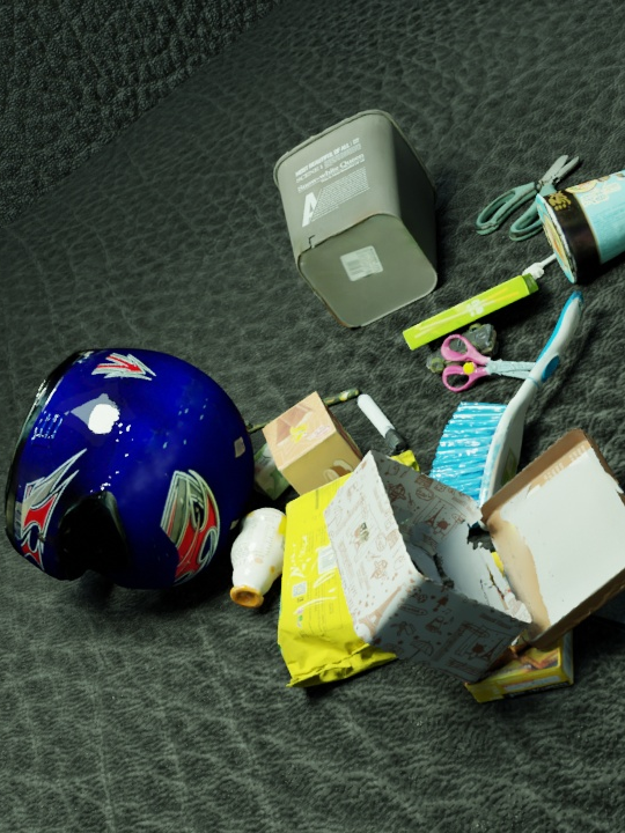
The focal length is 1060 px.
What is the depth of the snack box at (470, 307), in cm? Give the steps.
Edge pixels: (406, 341), (535, 279)
Physical size across the view ≈ 17.1 cm
Apparent size = sqrt((535 - 406)^2 + (341 - 279)^2) = 143 px
Distance = focal length * physical size / apparent size = 1060 * 17.1 / 143 = 126.8 cm
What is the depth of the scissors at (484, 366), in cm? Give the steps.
Edge pixels: (442, 342), (529, 376)
Physical size across the view ≈ 10.3 cm
Apparent size = sqrt((529 - 442)^2 + (376 - 342)^2) = 93 px
Distance = focal length * physical size / apparent size = 1060 * 10.3 / 93 = 117.4 cm
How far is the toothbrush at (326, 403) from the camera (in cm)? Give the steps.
Edge pixels: (247, 430), (359, 390)
Physical size across the view ≈ 15.2 cm
Apparent size = sqrt((359 - 247)^2 + (430 - 390)^2) = 119 px
Distance = focal length * physical size / apparent size = 1060 * 15.2 / 119 = 135.4 cm
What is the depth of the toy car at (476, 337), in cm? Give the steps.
Edge pixels: (426, 358), (497, 334)
Physical size across the view ≈ 8.7 cm
Apparent size = sqrt((497 - 426)^2 + (358 - 334)^2) = 75 px
Distance = focal length * physical size / apparent size = 1060 * 8.7 / 75 = 123.0 cm
